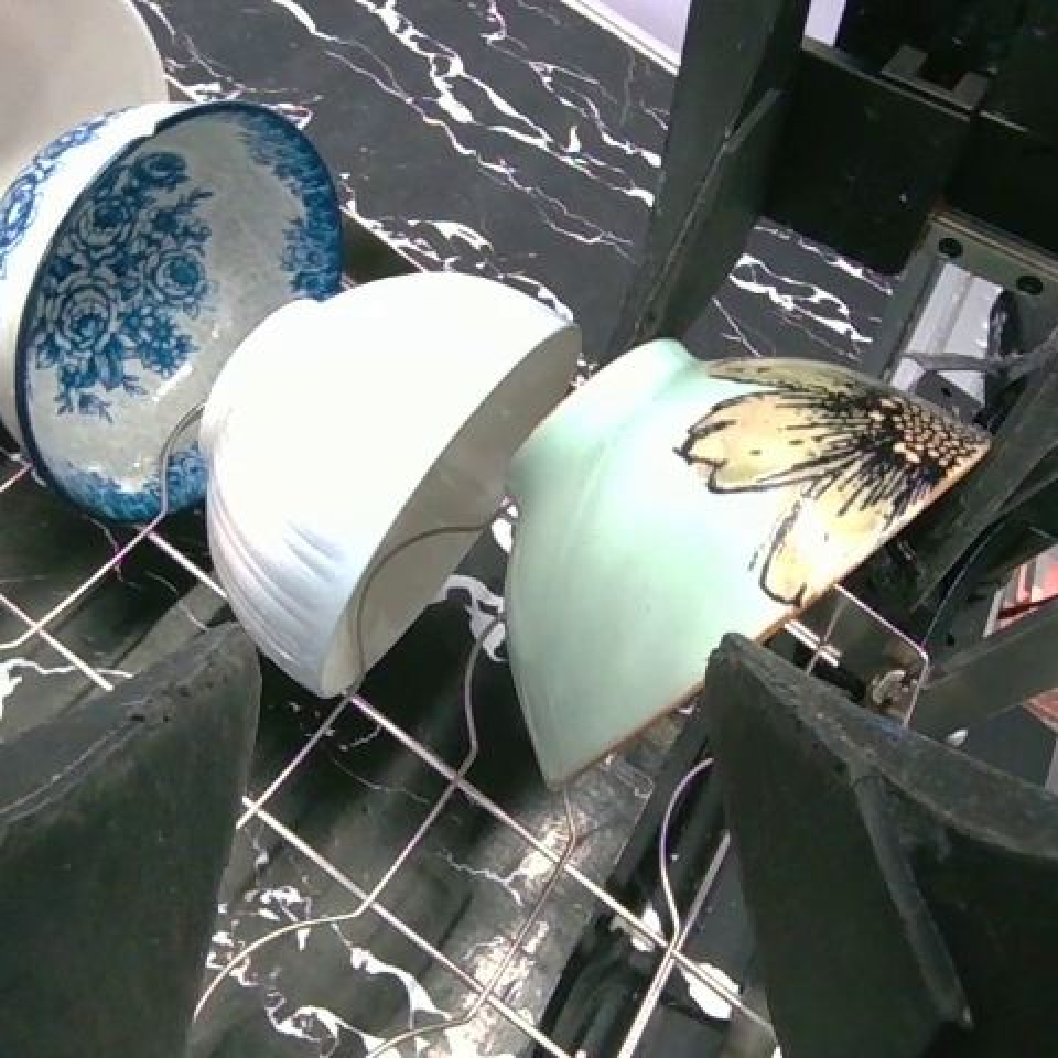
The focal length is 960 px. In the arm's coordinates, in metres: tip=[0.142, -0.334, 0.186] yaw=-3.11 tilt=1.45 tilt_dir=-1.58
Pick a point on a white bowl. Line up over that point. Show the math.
White bowl: pixel (384, 391)
Where the gripper would land: (313, 885)
Offset right in the image ≈ -0.014 m, ignoring height (the point only appears right of the landing spot because of the viewpoint)
Offset up in the image ≈ 0.072 m
Image right, in the arm's axes = (cos(yaw), sin(yaw)) = (cos(-3.11), sin(-3.11)) = (-1.000, -0.032)
Image up, in the arm's axes = (-sin(yaw), cos(yaw)) = (0.032, -1.000)
Move = offset right · image right + offset up · image up = -0.014 · (-1.000, -0.032) + 0.072 · (0.032, -1.000) = (0.016, -0.072) m
Goal = tip + move = (0.142, -0.334) + (0.016, -0.072) = (0.158, -0.406) m
Distance to move = √(0.016² + (-0.072)²) = 0.074 m
Already lined up (within 0.02 m)? 0.074 ≥ 0.02, so no
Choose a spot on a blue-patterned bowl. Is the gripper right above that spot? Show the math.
Blue-patterned bowl: pixel (164, 232)
Where the gripper would land: (313, 885)
Offset right in the image ≈ -0.075 m
Offset up in the image ≈ 0.168 m
Image right, in the arm's axes = (cos(yaw), sin(yaw)) = (cos(-3.11), sin(-3.11)) = (-1.000, -0.032)
Image up, in the arm's axes = (-sin(yaw), cos(yaw)) = (0.032, -1.000)
Move = offset right · image right + offset up · image up = -0.075 · (-1.000, -0.032) + 0.168 · (0.032, -1.000) = (0.080, -0.166) m
Goal = tip + move = (0.142, -0.334) + (0.080, -0.166) = (0.222, -0.500) m
Distance to move = √(0.080² + (-0.166)²) = 0.184 m
Lined up (within 0.02 m)? 0.184 ≥ 0.02, so no
